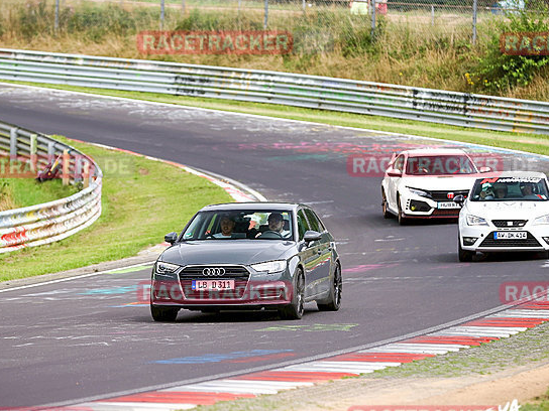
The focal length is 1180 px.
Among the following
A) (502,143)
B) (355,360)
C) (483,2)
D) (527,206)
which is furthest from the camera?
(483,2)

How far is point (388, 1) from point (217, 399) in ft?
117

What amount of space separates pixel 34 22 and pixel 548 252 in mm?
35205

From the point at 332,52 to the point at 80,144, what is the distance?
14.1 metres

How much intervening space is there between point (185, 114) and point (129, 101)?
3420 millimetres

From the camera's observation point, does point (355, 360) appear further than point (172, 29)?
No

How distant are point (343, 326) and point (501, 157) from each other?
19449 millimetres

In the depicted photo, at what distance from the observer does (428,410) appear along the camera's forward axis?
806 cm

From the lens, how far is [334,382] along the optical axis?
9.56 meters

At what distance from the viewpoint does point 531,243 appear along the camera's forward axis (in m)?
19.2

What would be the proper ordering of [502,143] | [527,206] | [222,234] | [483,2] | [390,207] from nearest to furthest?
[222,234], [527,206], [390,207], [502,143], [483,2]

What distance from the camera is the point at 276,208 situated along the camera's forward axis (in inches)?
571

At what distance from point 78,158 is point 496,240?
13.5 meters

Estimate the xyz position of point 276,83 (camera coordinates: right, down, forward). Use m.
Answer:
(0.05, -4.41, 42.28)

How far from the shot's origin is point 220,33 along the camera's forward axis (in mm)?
47089

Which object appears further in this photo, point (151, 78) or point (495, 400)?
point (151, 78)

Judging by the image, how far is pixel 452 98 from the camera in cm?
3882

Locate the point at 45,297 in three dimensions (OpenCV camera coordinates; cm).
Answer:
(-319, 129, 1632)

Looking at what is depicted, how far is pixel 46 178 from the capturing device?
30694 millimetres

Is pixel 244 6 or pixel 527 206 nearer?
pixel 527 206

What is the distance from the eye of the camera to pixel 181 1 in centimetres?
4596

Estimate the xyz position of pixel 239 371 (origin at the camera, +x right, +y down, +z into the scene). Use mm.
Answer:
(-297, 1416, 10046)

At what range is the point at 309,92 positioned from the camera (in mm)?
41606
